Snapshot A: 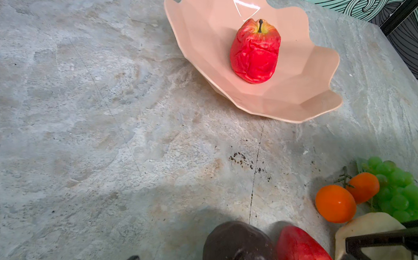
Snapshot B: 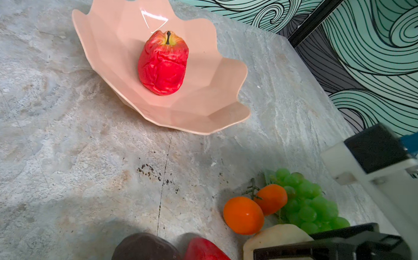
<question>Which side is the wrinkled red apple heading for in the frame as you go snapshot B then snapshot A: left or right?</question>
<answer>right</answer>
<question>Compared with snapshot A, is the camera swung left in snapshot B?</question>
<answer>no</answer>
